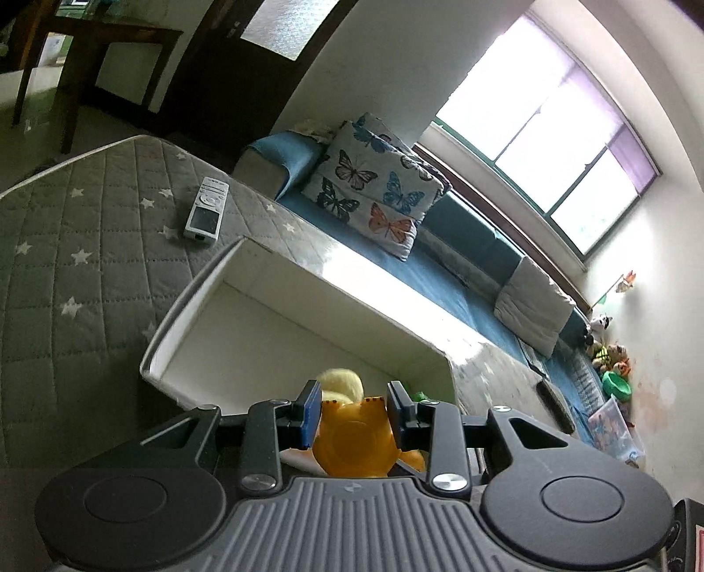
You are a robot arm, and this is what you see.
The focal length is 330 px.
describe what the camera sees A black gripper with a round orange object between its fingers is in front of a white bin on a star-patterned grey table cover, with a white remote nearby and a blue sofa with cushions under a window behind.
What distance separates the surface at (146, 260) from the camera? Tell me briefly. Roughly 11.9 inches.
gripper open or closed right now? It's partly open, with its fingers on either side of a round orange object.
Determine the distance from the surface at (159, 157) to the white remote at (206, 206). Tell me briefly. The distance is about 6.9 inches.
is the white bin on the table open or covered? open at the top
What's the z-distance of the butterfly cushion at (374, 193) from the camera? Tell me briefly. Looks like 59.7 inches.
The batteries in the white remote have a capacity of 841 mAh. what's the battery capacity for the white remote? 841 mAh
